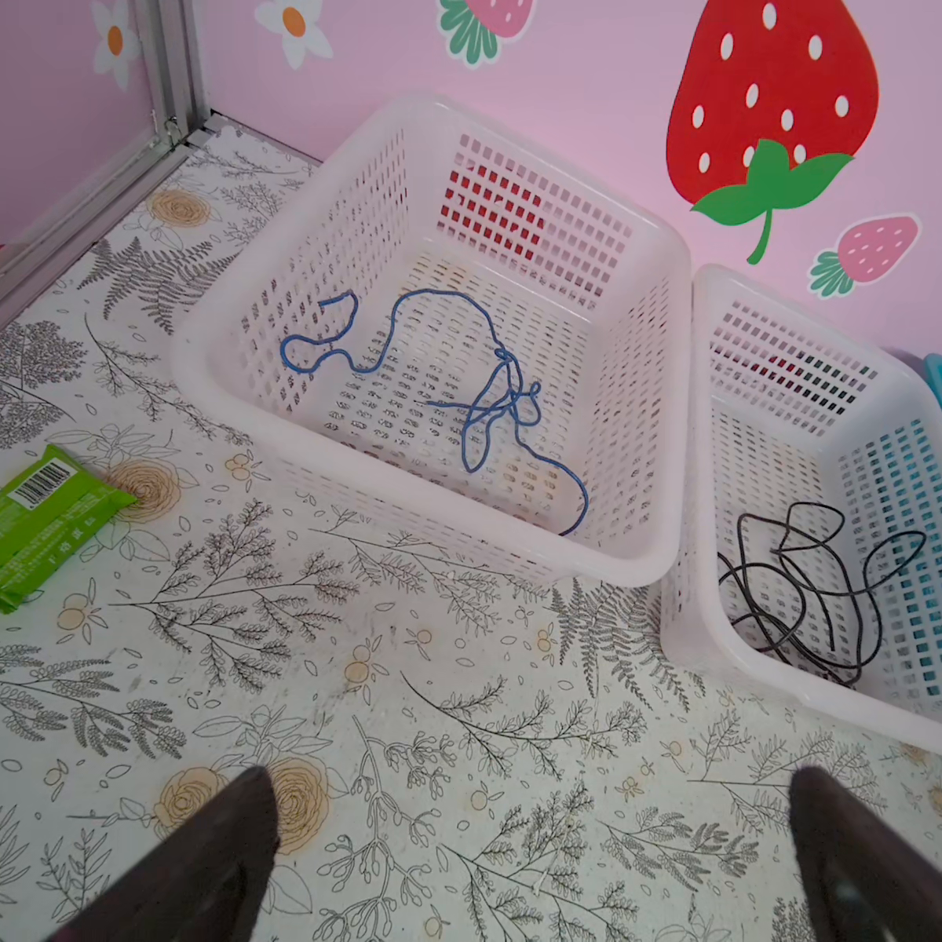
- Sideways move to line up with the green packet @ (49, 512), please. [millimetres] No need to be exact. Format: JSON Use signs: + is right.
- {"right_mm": -243}
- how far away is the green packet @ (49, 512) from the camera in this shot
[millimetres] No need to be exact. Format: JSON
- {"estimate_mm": 265}
